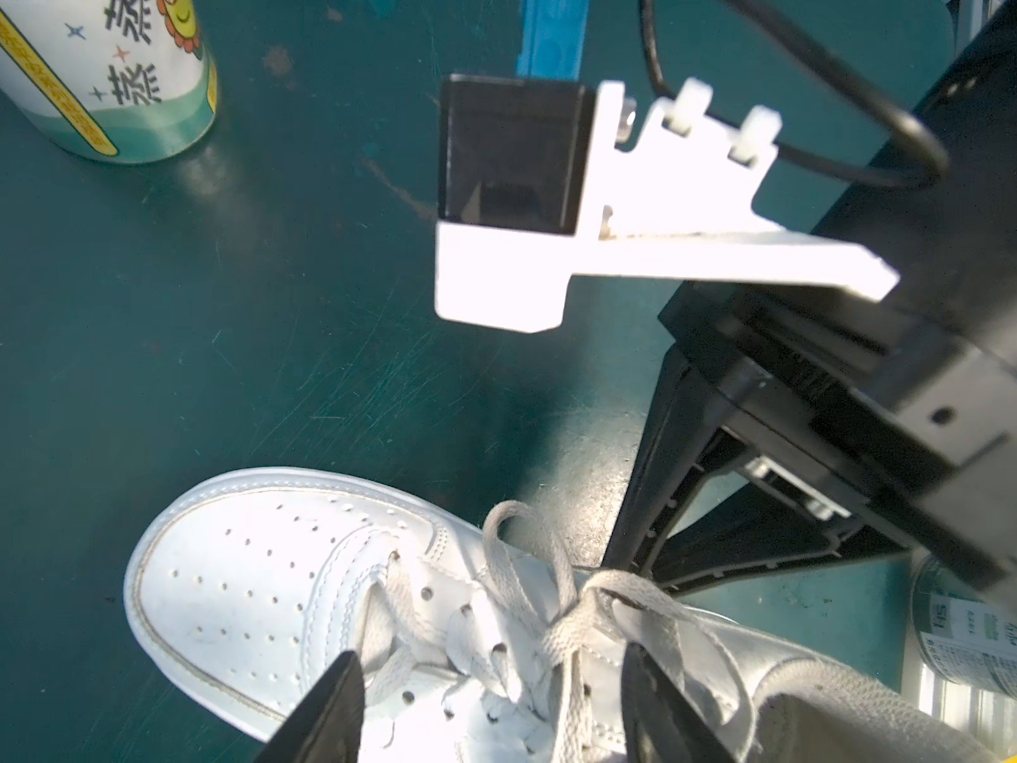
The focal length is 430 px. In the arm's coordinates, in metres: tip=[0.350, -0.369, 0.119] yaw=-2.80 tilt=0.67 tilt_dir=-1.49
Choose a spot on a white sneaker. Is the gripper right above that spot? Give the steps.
White sneaker: pixel (287, 568)
Where the gripper would land: (460, 628)
Error right in the image ≈ -0.052 m
Error up in the image ≈ 0.015 m
Image right, in the arm's axes = (cos(yaw), sin(yaw)) = (cos(-2.80), sin(-2.80)) = (-0.942, -0.335)
Image up, in the arm's axes = (-sin(yaw), cos(yaw)) = (0.335, -0.942)
Move = error right × image right + error up × image up = -0.052 × (-0.942, -0.335) + 0.015 × (0.335, -0.942) = (0.054, 0.003) m
New position = tip + move = (0.350, -0.369) + (0.054, 0.003) = (0.404, -0.366) m
Distance to move = √(0.054² + 0.003²) = 0.054 m
Lined up (within 0.02 m)? 0.054 ≥ 0.02, so no
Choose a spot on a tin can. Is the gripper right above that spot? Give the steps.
Tin can: pixel (105, 70)
Where the gripper would land: (460, 628)
Error right in the image ≈ -0.122 m
Error up in the image ≈ 0.172 m
Image right, in the arm's axes = (cos(yaw), sin(yaw)) = (cos(-2.80), sin(-2.80)) = (-0.942, -0.335)
Image up, in the arm's axes = (-sin(yaw), cos(yaw)) = (0.335, -0.942)
Move = error right × image right + error up × image up = -0.122 × (-0.942, -0.335) + 0.172 × (0.335, -0.942) = (0.173, -0.121) m
New position = tip + move = (0.350, -0.369) + (0.173, -0.121) = (0.523, -0.490) m
Distance to move = √(0.173² + (-0.121)²) = 0.211 m
Lined up (within 0.02 m)? 0.211 ≥ 0.02, so no
